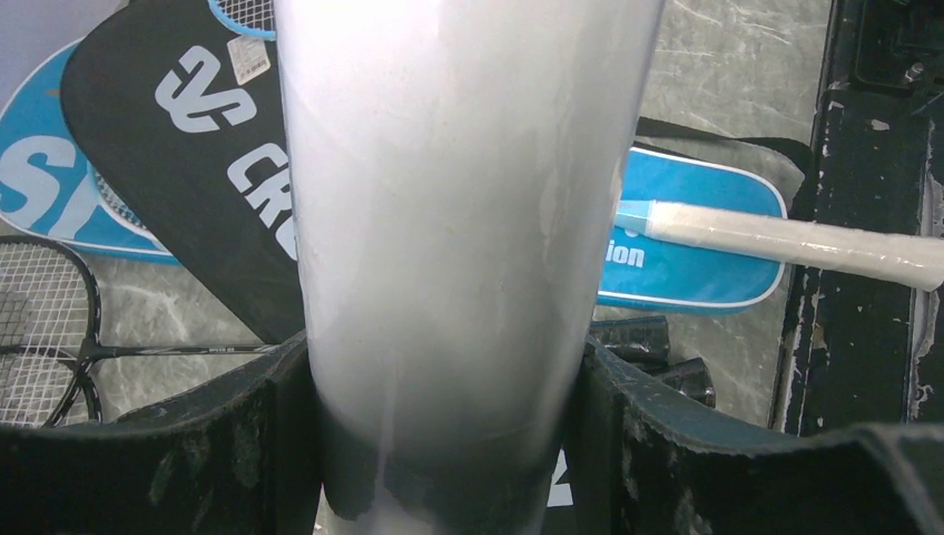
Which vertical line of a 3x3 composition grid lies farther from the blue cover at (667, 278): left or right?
left
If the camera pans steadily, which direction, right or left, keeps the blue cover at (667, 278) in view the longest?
right
